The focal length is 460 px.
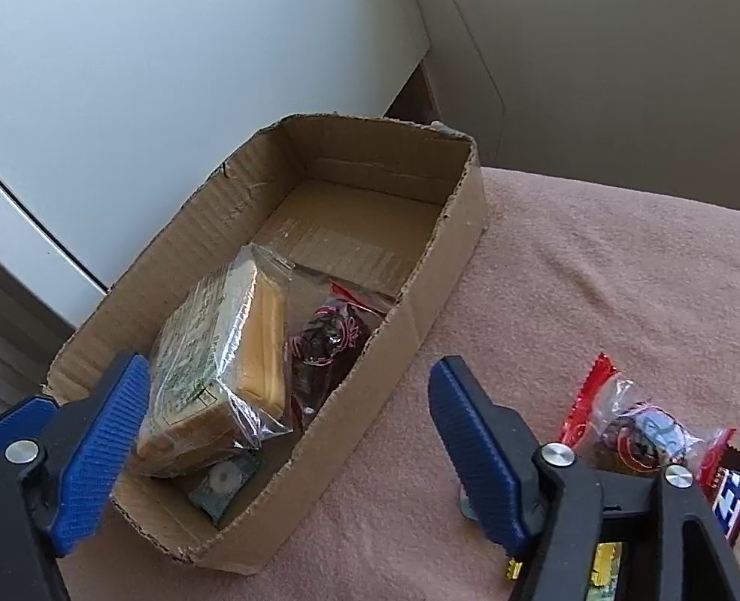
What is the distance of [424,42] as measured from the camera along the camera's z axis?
0.67 meters

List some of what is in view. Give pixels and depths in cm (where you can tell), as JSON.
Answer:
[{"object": "yellow-green wrapper", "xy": [606, 581]}, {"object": "dark red-trimmed snack pouch", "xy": [328, 340], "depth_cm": 23.2}, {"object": "red-ended clear pouch", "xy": [636, 430]}]

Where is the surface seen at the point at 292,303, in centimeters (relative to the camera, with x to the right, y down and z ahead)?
(-4.9, 0.2, 29.3)

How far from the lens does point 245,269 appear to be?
0.23 meters

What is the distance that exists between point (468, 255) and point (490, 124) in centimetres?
55.7

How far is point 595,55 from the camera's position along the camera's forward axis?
0.54 metres

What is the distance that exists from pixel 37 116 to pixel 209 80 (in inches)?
6.48

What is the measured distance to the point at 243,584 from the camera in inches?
7.82

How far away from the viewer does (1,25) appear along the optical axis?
0.19 metres

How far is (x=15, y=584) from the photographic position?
4.0 centimetres

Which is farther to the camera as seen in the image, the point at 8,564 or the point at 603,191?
the point at 603,191

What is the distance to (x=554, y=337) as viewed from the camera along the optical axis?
234mm

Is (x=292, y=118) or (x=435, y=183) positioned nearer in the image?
(x=435, y=183)

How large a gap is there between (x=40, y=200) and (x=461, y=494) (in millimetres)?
319

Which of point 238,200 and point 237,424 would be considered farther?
point 238,200

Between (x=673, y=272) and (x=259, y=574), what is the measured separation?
0.27 metres

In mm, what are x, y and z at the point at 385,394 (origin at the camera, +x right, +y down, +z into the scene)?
(9, 48, 236)

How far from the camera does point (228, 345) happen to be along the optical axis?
200 mm
